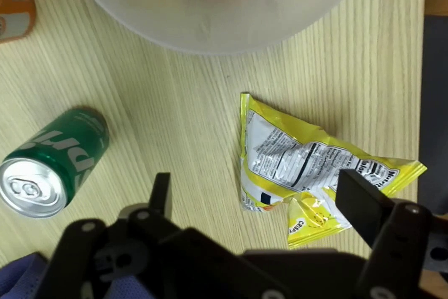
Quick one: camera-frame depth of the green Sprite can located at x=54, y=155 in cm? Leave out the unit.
22.6
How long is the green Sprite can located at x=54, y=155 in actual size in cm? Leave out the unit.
10.8
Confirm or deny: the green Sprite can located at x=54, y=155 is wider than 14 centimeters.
No
